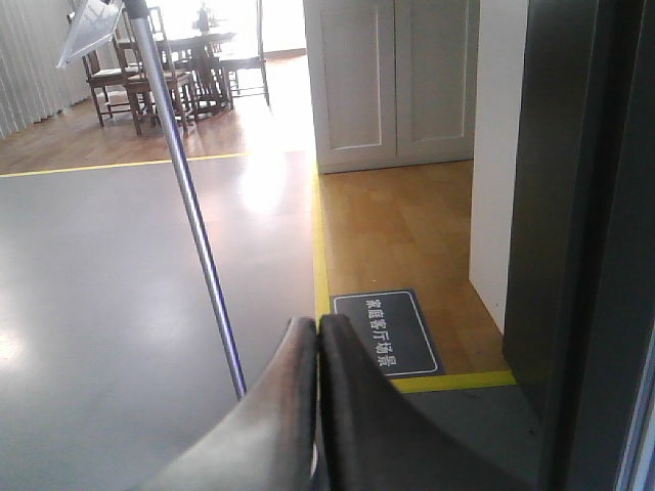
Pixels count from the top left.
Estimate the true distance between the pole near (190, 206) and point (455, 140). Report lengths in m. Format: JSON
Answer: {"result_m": 2.34}
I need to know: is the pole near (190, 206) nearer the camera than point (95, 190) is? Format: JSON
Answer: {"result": true}
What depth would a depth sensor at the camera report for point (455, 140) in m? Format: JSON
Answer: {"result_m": 2.92}
